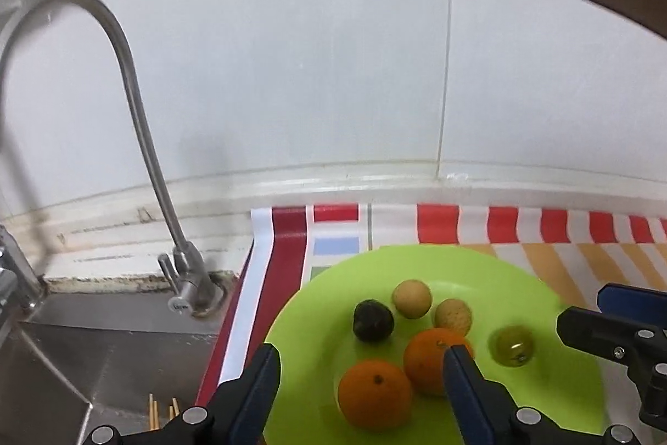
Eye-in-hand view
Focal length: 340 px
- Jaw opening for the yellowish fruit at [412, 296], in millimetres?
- 26 mm or so.
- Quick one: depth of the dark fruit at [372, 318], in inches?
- That's 8.2 in.
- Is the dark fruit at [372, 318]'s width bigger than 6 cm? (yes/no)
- no
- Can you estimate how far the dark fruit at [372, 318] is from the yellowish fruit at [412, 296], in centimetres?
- Around 3.4 cm.
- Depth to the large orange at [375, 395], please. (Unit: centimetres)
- Depth: 15.7 cm.
